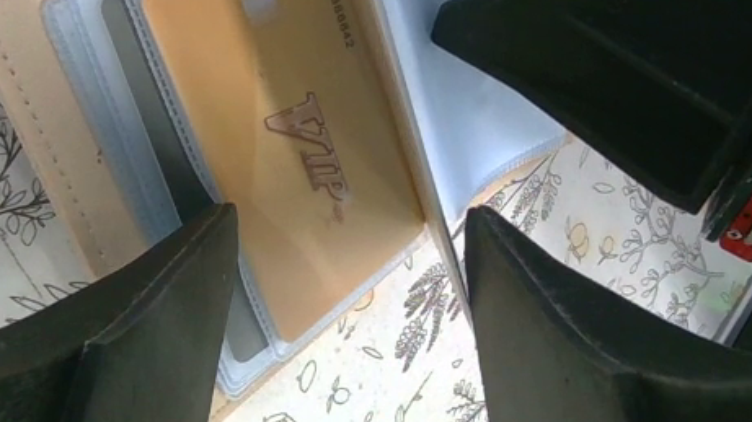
(1) If a strip of tape covers one side edge of the picture far enough to hide the gold credit card near (296, 111) but not the dark grey card near (154, 119), which edge is it on: right or left?
Solution: right
(2) Is it wrong to say the gold credit card near (296, 111) isn't to the left of the dark grey card near (154, 119)?
Solution: no
